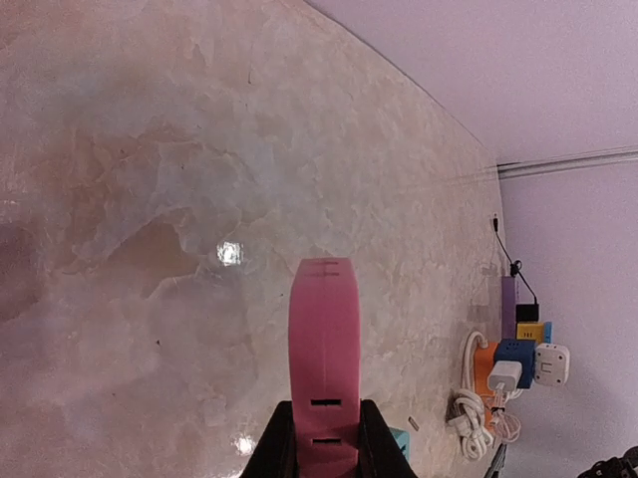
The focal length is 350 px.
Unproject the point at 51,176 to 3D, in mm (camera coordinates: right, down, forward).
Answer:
(-101, -24, 104)

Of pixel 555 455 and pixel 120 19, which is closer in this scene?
pixel 120 19

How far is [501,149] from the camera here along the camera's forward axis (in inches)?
26.07

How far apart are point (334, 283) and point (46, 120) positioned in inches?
4.88

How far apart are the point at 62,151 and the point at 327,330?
11.9 cm

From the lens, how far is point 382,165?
29.4cm

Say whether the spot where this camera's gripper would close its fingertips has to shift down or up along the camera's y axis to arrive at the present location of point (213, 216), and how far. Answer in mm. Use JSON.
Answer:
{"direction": "up", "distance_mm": 62}

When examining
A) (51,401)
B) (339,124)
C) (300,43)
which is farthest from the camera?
(339,124)

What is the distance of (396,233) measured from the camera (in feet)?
0.994

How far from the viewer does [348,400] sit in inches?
3.03

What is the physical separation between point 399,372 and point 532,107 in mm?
426

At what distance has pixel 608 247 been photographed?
632 mm

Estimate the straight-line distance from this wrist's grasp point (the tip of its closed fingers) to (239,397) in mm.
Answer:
86

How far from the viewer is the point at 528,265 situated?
2.507 ft

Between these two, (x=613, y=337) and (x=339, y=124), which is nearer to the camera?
(x=339, y=124)

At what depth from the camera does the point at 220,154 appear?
0.168 meters

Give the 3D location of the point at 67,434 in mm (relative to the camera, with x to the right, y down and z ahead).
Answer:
(-97, 75, 96)

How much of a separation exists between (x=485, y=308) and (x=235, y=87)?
1.755 ft

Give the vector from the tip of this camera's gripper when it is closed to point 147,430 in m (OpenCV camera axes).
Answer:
(-0.075, 0.031, 0.029)

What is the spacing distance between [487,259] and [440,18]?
17.20 inches

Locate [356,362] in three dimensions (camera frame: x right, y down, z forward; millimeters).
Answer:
(8, 28, 77)

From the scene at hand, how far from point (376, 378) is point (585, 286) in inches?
28.03

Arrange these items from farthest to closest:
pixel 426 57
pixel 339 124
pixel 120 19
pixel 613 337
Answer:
pixel 613 337
pixel 426 57
pixel 339 124
pixel 120 19

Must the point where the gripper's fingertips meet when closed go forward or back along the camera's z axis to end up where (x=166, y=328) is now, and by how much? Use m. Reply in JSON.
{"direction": "forward", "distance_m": 0.044}

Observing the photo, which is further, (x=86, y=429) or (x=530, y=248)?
(x=530, y=248)

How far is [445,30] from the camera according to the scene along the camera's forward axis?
0.903ft

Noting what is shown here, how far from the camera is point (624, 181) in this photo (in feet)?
1.984
